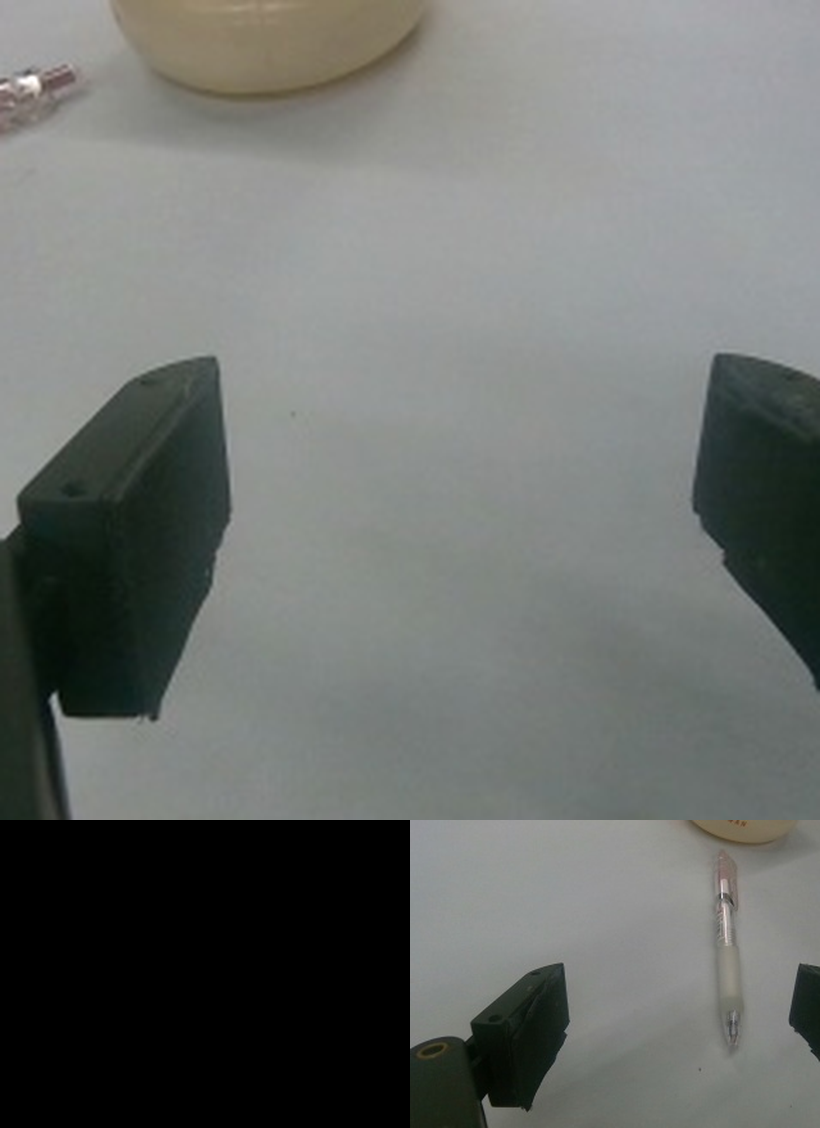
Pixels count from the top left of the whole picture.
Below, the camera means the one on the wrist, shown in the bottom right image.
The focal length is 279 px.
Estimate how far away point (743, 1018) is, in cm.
13.7
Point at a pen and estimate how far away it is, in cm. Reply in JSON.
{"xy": [728, 955], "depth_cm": 14.7}
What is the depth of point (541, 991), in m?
0.078
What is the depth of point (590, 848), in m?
0.200
